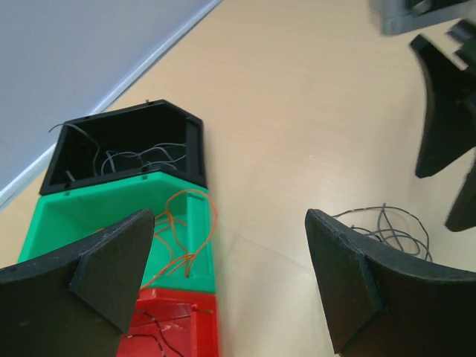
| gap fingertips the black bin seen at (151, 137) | 30 cm. |
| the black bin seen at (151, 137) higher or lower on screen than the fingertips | Higher. |
